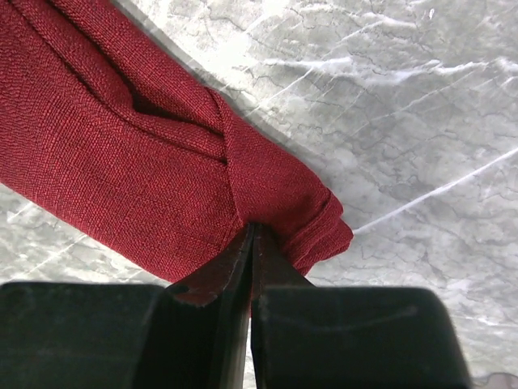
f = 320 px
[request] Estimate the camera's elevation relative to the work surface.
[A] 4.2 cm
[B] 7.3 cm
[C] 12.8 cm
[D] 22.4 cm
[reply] C
